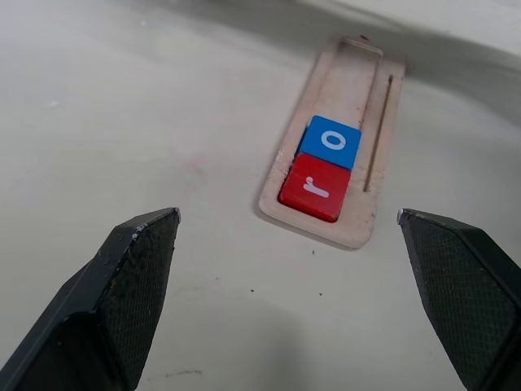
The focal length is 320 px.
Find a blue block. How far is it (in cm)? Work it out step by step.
Pixel: (331, 142)
Opposite edges: (305, 132), (356, 150)
Span in the image = √((356 - 305)² + (150 - 132)²) = 54 px
Physical span ≈ 2.9 cm
Depth = focal length · physical span / span in the image = 320 · 2.9 / 54 = 17.2 cm
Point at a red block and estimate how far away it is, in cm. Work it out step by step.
Pixel: (315, 185)
Opposite edges: (287, 176), (343, 198)
Span in the image = √((343 - 287)² + (198 - 176)²) = 60 px
Physical span ≈ 2.9 cm
Depth = focal length · physical span / span in the image = 320 · 2.9 / 60 = 15.5 cm
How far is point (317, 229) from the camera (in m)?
0.151
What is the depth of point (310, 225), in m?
0.152
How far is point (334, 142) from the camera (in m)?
0.173
